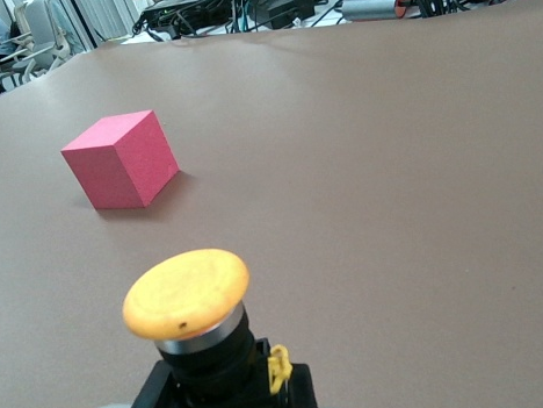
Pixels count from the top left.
What depth would a depth sensor at the camera report for the spot at (326,136)? Measure in inches. 15.1
What depth would a depth sensor at the camera report for the spot at (189,187)? Measure in inches. 14.8
What depth would a depth sensor at the camera report for the spot at (222,272)? Measure in inches. 4.9
What depth would a depth sensor at the camera report for the spot at (181,59)? Measure in inches. 30.7
